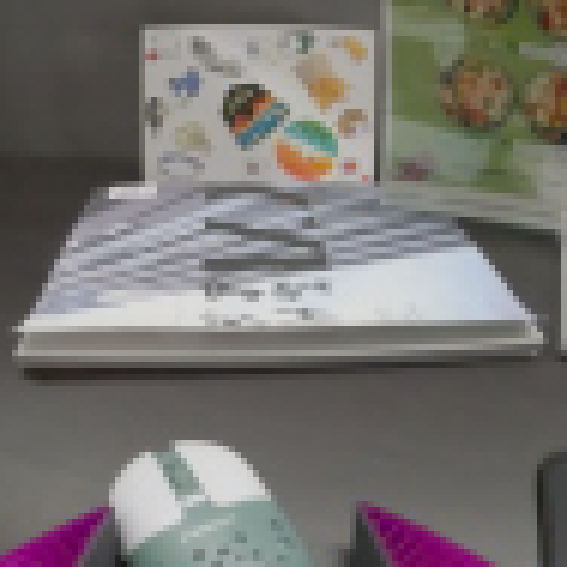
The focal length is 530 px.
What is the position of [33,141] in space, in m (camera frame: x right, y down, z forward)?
(-0.296, -0.175, 0.569)

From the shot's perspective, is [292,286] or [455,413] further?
[292,286]

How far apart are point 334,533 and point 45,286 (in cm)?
25.4

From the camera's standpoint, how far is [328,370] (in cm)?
28.3

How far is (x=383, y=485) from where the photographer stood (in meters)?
0.219

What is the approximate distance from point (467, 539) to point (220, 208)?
309 millimetres

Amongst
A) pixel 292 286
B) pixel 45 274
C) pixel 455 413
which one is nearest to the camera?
pixel 455 413

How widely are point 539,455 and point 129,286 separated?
256mm

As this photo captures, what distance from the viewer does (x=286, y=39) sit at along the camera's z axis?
1.447ft

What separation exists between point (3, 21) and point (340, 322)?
1.713 feet

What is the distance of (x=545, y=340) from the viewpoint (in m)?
0.315

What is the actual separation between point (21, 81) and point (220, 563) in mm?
581

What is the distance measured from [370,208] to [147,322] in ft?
0.741

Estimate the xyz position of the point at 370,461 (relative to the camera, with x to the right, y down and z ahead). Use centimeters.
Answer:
(4.1, 8.0, 23.0)

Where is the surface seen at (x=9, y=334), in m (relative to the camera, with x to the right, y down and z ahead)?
(-0.167, 0.030, 0.292)

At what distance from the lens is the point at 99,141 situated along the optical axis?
0.553m

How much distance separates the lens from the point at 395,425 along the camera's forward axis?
0.251 meters

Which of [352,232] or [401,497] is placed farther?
[352,232]

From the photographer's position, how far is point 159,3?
46.2 centimetres

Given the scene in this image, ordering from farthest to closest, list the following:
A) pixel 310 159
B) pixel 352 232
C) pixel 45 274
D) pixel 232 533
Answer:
pixel 310 159
pixel 352 232
pixel 45 274
pixel 232 533

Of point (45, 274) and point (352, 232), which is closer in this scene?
point (45, 274)

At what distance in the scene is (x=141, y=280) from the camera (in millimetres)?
326

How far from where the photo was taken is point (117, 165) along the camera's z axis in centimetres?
54.0
